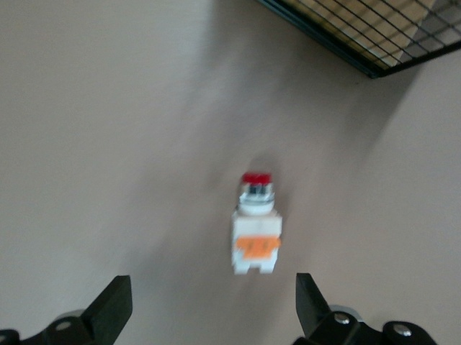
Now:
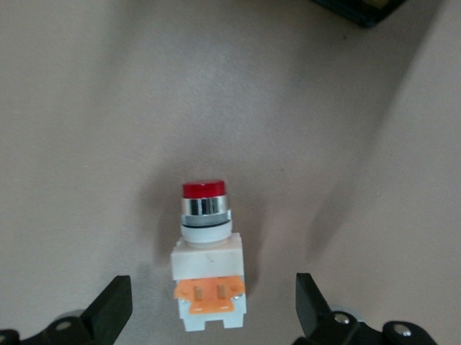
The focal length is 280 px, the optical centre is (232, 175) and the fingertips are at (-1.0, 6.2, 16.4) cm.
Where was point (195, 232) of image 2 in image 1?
[250, 205]
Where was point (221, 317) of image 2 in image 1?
[260, 263]
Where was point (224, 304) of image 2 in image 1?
[265, 254]
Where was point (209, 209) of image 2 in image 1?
[261, 191]
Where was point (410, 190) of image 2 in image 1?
[389, 189]
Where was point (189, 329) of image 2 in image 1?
[237, 272]
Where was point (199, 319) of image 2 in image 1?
[247, 264]
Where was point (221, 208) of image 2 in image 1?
[268, 191]
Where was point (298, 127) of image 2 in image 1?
[319, 141]
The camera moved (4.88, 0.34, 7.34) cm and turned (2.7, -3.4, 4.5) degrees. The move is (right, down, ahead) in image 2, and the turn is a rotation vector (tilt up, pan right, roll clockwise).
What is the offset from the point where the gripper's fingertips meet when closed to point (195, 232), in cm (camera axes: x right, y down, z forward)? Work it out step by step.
Same point in image 1: (250, 205)
Lens distortion: small
With the camera's turn undone = (250, 205) rotated by (-2.7, 3.4, -4.5) degrees = (270, 216)
Disparity in x = 270 - 195 = 75 px
Pixels from centre = 270 - 232 = 38 px
Depth = (focal length × move right - pixels from centre × move ahead) / disparity = (280 × 4.88 - 38 × 7.34) / 75 = (1366.4 - 278.92) / 75 = 1087.48 / 75 = 14.5 cm
Right of the camera = (x - centre x) × depth / focal length = (195 - 232) × 14.5 / 280 = -1.9 cm
Down from the camera = (y - centre y) × depth / focal length = (232 - 175) × 14.5 / 280 = 3.0 cm
Offset = (right, down, depth) - fingertips = (-1.9, 3.0, 14.5) - (-1.0, 6.2, 16.4) = (-0.9, -3.2, -1.9) cm
Between the fingers? no
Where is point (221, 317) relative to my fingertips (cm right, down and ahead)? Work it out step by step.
Same point in image 1: (260, 263)
Lens distortion: small
With the camera's turn undone = (260, 263) rotated by (-2.7, 3.4, -4.5) degrees = (285, 275)
Disparity in x = 285 - 221 = 64 px
Pixels from centre = 285 - 232 = 53 px
Depth = (focal length × move right - pixels from centre × move ahead) / disparity = (280 × 4.88 - 53 × 7.34) / 64 = (1366.4 - 389.02) / 64 = 977.38 / 64 = 15.3 cm
Right of the camera = (x - centre x) × depth / focal length = (221 - 232) × 15.3 / 280 = -0.6 cm
Down from the camera = (y - centre y) × depth / focal length = (317 - 175) × 15.3 / 280 = 7.8 cm
Offset = (right, down, depth) - fingertips = (-0.6, 7.8, 15.3) - (-1.0, 6.2, 16.4) = (0.4, 1.6, -1.1) cm
Between the fingers? maybe
